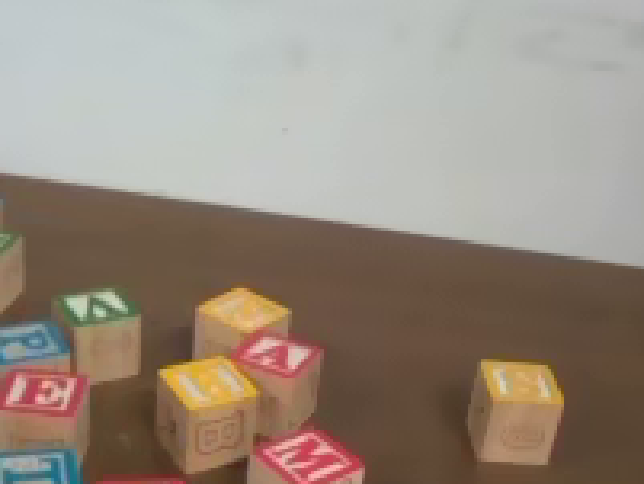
Operator: Does the surface at (x=81, y=443) fall at a range of less than 30 in from the camera?
Robot: yes
Operator: Which of the surface at (x=78, y=145) and the surface at (x=392, y=383) is the camera farther from? Answer in a sentence.
Robot: The surface at (x=78, y=145) is further.
Operator: Estimate the distance from the camera to the surface at (x=78, y=248). Use inches. Tell me briefly.
Robot: 22.1 in from the camera.
Operator: Can you tell if the surface at (x=229, y=367) is closer to the camera than the surface at (x=241, y=149)?
Robot: yes
Operator: How far is the surface at (x=354, y=408) from me, looking through this camera? Use inches. Tell me briefly.
Robot: 17.8 in or so.
Operator: Find the distance between the surface at (x=81, y=443) and the surface at (x=229, y=367). Use inches. Answer in a sentence.
Robot: That's roughly 2.5 in.
